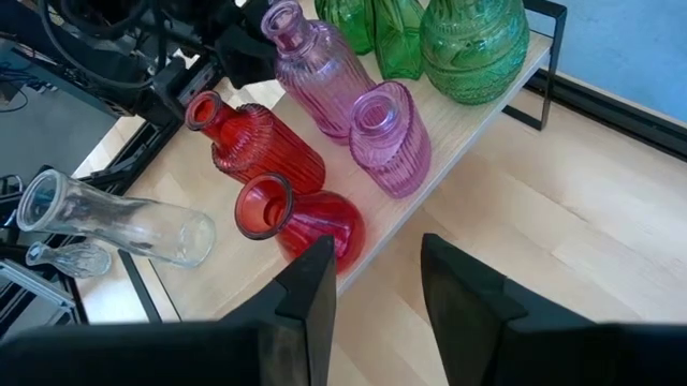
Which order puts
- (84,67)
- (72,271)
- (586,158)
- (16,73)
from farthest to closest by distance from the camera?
(16,73) > (72,271) > (84,67) > (586,158)

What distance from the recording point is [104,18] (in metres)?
0.34

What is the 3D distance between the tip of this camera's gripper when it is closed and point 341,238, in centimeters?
14.9

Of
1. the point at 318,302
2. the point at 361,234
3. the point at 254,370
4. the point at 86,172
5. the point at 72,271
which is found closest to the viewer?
the point at 254,370

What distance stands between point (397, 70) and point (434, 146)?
0.09 metres

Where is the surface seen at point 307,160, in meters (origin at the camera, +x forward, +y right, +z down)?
(0.296, -0.029, -0.026)

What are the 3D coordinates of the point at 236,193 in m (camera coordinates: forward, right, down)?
(0.365, -0.110, 0.003)

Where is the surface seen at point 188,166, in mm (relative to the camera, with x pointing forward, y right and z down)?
(624, -275, -43)

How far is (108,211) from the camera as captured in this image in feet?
0.90

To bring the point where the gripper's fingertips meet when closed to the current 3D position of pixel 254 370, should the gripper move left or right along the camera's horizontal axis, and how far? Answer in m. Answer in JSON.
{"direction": "left", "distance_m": 0.020}

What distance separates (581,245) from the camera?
347 mm

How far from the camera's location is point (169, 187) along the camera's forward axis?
626 millimetres

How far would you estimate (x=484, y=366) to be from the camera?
0.07 m

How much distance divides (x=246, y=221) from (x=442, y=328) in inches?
6.17

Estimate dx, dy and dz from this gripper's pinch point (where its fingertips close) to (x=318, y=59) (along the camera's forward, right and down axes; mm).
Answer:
(128, -26, -108)

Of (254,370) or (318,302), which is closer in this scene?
(254,370)

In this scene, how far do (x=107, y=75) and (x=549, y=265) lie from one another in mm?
653

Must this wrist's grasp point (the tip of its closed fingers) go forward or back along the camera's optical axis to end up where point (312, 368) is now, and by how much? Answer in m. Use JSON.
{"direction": "back", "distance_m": 0.045}

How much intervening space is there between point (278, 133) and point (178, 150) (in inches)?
18.44

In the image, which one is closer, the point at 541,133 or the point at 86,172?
the point at 541,133

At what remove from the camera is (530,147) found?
1.304 ft

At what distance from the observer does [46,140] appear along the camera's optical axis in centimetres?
241.3

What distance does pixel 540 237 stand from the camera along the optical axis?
1.195 feet

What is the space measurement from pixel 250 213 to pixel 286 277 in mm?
153

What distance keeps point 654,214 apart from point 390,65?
0.29 meters

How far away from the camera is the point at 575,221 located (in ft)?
1.17

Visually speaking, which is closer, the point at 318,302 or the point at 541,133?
the point at 318,302
